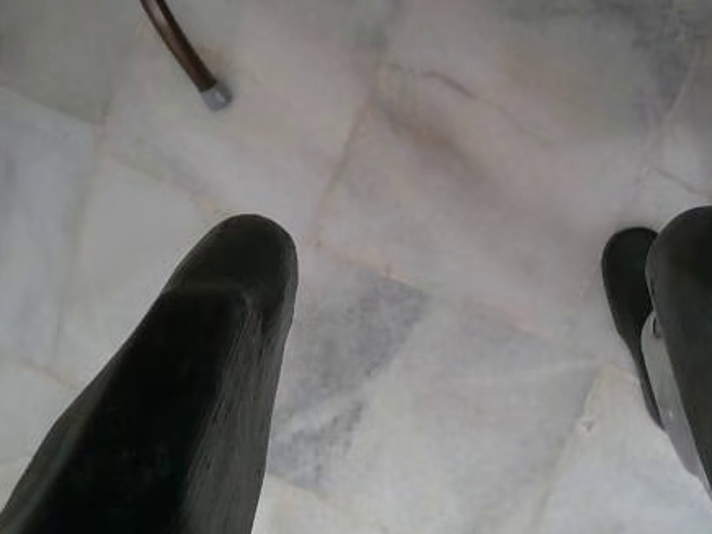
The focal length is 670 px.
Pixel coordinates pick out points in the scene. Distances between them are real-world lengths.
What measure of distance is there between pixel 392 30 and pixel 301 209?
192 mm

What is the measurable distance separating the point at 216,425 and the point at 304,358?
0.606 meters

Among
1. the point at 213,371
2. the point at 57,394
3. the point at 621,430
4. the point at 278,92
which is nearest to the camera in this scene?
the point at 213,371

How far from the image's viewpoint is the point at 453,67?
0.601 meters

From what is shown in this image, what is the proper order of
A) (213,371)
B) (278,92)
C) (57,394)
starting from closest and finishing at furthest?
(213,371)
(278,92)
(57,394)

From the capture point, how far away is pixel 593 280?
0.584m

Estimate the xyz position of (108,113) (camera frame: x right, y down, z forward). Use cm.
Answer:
(-25.2, -15.8, 70.2)

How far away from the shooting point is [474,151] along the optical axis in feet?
1.978

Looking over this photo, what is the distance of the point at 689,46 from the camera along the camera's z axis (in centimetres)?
54.4

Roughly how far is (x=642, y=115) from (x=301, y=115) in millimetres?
318

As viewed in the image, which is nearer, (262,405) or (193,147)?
(262,405)

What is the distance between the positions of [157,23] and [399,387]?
399 millimetres

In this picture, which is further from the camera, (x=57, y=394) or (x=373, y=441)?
(x=57, y=394)

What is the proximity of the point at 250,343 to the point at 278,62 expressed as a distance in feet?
1.990

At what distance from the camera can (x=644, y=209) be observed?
22.33 inches

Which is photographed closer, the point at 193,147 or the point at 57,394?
the point at 193,147

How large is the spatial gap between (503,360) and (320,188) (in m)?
0.237

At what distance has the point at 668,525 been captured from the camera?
0.587 meters

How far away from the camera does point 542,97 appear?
58.2cm

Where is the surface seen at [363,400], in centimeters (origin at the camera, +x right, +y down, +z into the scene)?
(0.8, 12.8, 65.4)

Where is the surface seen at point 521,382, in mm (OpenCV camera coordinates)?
(153, 107, 610)

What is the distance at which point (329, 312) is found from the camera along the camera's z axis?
65.6cm

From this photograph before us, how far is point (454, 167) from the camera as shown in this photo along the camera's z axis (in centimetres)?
60.9
